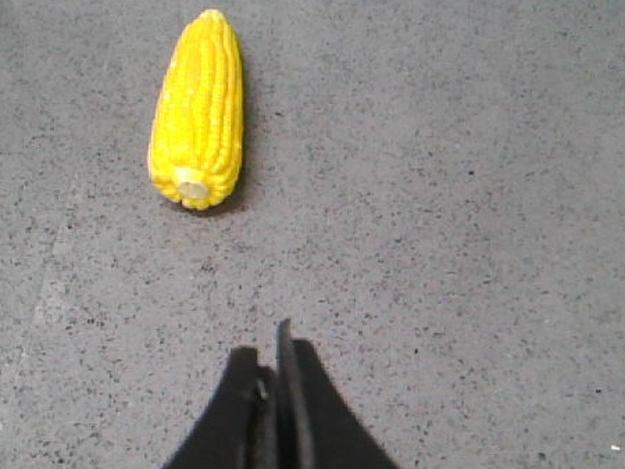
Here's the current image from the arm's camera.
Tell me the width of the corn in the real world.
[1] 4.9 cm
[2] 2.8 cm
1
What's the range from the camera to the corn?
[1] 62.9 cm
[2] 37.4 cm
2
